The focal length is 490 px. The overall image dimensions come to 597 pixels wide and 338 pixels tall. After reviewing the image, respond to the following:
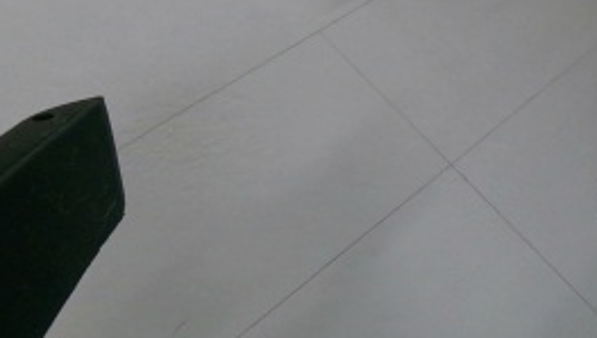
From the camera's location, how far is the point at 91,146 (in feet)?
0.282

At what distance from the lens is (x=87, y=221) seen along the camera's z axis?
85 mm

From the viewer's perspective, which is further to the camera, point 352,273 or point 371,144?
point 371,144

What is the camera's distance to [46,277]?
76 millimetres

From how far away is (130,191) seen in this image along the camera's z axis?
8.06 inches

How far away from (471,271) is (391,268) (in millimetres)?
32

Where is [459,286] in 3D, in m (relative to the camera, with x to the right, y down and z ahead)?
(0.063, 0.046, 0.190)

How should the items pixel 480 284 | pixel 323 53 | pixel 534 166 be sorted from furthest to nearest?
pixel 323 53 > pixel 534 166 > pixel 480 284

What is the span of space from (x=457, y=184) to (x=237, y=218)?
0.094m

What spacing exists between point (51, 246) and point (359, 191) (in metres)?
0.145

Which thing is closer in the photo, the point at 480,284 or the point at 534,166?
the point at 480,284

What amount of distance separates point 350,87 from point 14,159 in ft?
0.573

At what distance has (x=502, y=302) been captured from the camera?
18.8 cm

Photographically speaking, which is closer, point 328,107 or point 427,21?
point 328,107

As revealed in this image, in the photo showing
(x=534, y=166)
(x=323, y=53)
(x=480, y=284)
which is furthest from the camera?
(x=323, y=53)

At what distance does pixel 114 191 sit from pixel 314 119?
13.7 cm

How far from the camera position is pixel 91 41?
23.7 centimetres

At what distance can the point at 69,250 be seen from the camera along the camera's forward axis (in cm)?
8.0

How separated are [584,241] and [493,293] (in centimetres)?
4.8

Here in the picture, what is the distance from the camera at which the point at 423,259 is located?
0.195 metres

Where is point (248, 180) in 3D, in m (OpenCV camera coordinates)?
(-0.021, 0.005, 0.208)

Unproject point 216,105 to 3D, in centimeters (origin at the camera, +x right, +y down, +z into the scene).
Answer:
(-3.6, -2.9, 22.4)

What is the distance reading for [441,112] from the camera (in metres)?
0.224
